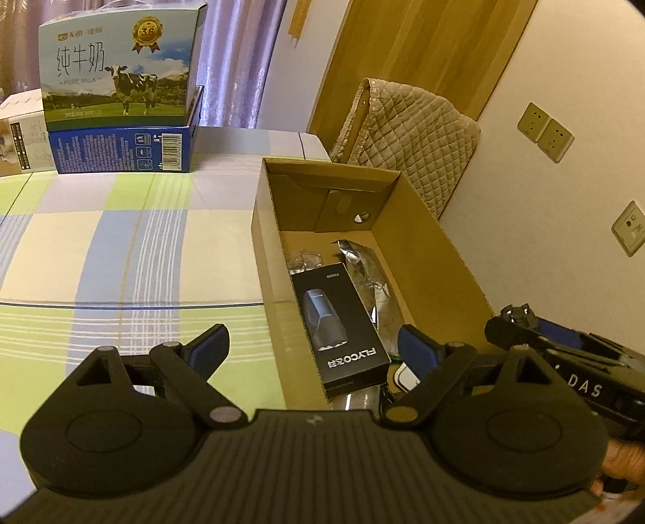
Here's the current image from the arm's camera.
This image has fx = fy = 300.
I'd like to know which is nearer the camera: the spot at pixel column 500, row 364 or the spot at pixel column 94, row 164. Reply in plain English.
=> From the camera's viewpoint, the closer of the spot at pixel column 500, row 364 and the spot at pixel column 94, row 164 is the spot at pixel column 500, row 364.
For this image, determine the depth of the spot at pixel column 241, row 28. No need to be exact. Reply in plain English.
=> The spot at pixel column 241, row 28 appears at a camera distance of 1033 mm.
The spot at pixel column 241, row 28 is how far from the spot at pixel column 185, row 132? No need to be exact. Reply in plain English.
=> The 3D distance between the spot at pixel column 185, row 132 and the spot at pixel column 241, row 28 comes to 1014 mm.
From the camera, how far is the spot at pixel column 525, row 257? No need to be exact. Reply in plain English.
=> The spot at pixel column 525, row 257 has a depth from the camera of 657 mm.
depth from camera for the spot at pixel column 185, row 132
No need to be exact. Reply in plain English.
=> In camera coordinates, the spot at pixel column 185, row 132 has a depth of 436 mm.
